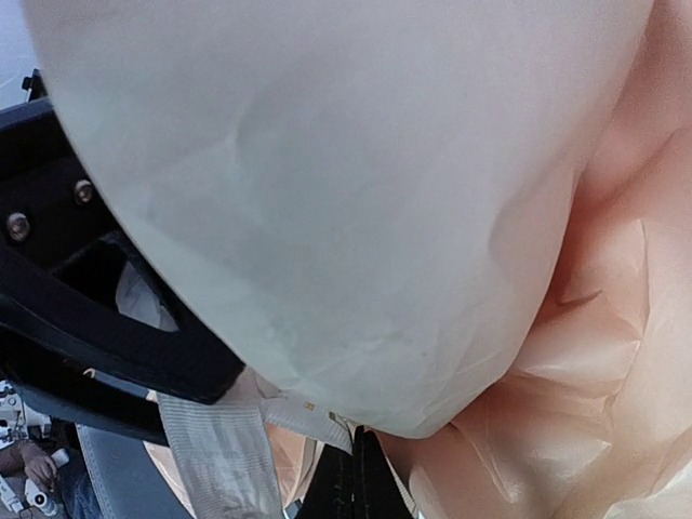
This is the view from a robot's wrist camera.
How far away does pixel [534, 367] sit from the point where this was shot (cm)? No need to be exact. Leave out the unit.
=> 8
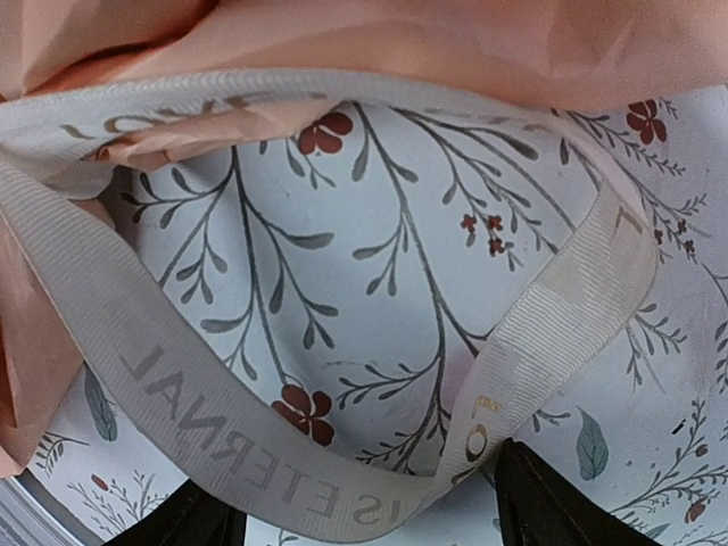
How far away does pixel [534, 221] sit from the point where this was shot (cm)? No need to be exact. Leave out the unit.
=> 9
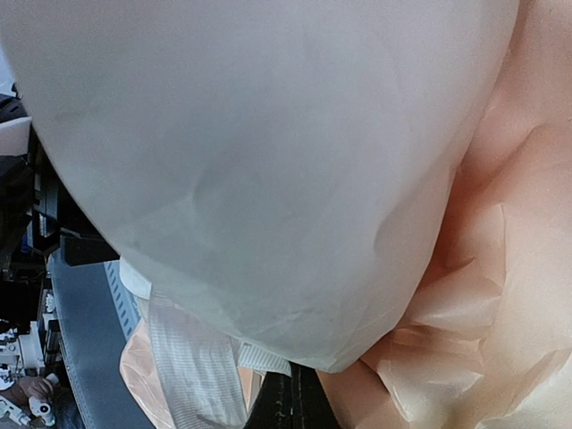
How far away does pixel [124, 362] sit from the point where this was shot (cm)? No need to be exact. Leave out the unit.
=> 18
